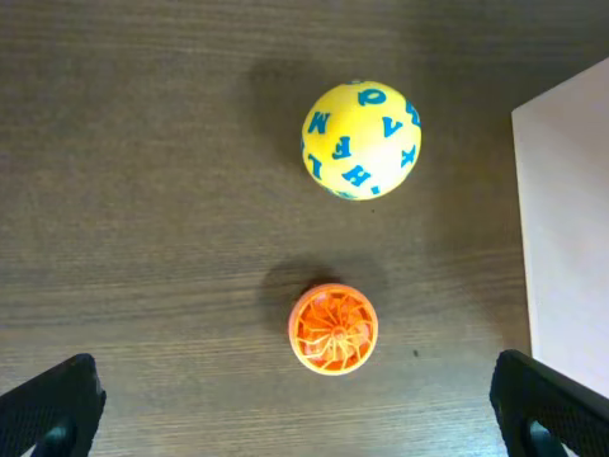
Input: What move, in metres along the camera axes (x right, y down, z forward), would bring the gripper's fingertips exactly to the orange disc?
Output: (0.020, 0.018, 0.138)
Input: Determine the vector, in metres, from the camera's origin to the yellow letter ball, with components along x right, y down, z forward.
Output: (0.031, -0.054, 0.205)
